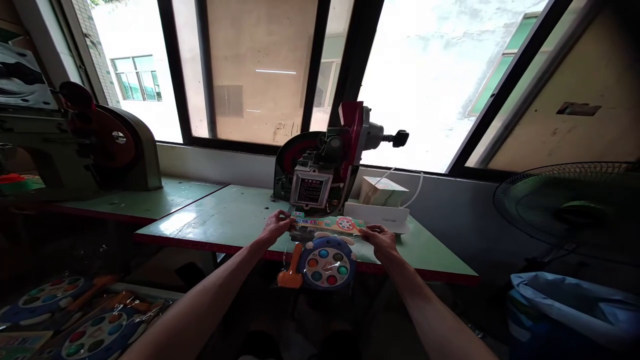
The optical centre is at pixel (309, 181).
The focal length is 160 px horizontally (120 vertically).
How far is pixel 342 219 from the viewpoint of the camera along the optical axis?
517 millimetres

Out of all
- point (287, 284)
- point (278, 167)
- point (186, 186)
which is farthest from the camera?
point (186, 186)

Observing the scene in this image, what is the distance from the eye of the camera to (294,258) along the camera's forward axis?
426mm

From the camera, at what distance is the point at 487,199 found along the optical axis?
2.919 ft

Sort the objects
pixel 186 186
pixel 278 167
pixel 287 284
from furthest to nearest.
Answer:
pixel 186 186
pixel 278 167
pixel 287 284

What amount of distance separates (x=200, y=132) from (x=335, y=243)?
122.8 centimetres

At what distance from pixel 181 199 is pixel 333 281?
2.884ft

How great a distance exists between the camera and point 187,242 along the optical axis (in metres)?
0.48

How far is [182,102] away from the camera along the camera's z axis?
1001 millimetres

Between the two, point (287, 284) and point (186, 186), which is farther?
point (186, 186)

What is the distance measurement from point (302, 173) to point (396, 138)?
10.86 inches

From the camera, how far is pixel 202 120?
1018mm

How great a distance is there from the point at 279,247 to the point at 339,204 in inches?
9.62

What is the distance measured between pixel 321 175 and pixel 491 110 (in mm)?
1059

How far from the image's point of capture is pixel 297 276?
396mm

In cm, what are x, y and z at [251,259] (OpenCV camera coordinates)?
(-12.6, 22.4, 33.9)

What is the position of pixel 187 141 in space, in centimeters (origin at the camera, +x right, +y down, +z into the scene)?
(-88.8, -38.0, 114.1)

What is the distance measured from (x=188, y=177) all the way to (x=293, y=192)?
3.749 feet

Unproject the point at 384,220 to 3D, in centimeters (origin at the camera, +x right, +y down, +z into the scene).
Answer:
(29.5, 20.4, 61.9)

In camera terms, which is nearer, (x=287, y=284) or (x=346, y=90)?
(x=287, y=284)

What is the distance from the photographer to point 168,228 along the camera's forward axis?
1.681 ft

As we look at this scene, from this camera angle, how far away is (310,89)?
0.84 m
